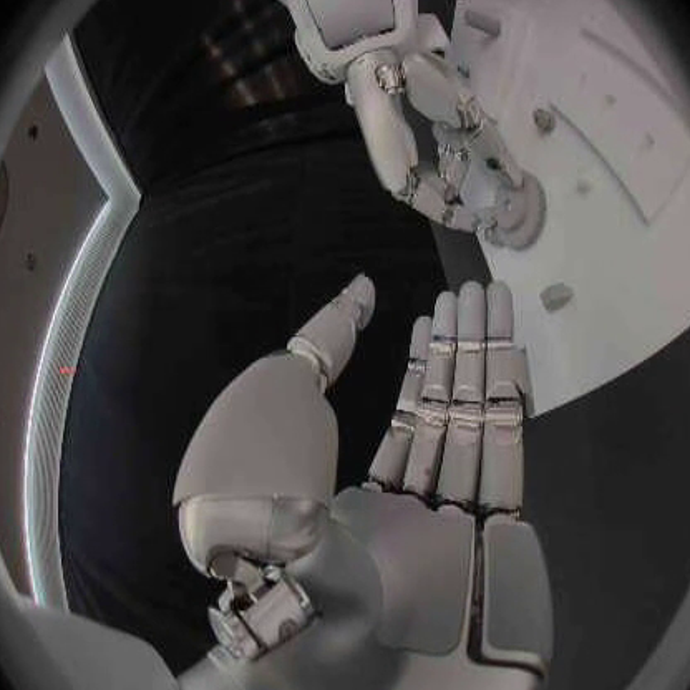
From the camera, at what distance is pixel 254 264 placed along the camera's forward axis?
2.564 ft

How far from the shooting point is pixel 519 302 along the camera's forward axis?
6.95 inches

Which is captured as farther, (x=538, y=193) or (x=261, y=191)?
(x=261, y=191)

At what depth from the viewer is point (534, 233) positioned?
0.475 ft

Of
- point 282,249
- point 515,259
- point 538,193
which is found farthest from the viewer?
point 282,249

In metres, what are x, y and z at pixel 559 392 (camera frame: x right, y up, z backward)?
(0.172, -0.028, -0.129)

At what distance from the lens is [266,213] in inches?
35.86

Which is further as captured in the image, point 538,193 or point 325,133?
point 325,133

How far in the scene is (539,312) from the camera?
0.495 feet

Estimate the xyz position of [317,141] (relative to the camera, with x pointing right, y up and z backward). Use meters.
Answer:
(-0.182, 1.026, -1.215)

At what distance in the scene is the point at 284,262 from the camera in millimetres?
777

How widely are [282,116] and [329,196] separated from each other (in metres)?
0.624

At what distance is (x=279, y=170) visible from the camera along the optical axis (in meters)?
1.071

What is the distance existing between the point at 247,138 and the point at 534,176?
1.532 meters

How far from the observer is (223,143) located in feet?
3.561

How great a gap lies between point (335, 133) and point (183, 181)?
1.012 m

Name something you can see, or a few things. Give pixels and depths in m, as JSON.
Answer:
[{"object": "gear", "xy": [513, 209], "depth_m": 0.152}]

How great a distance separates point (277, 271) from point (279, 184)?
0.510m
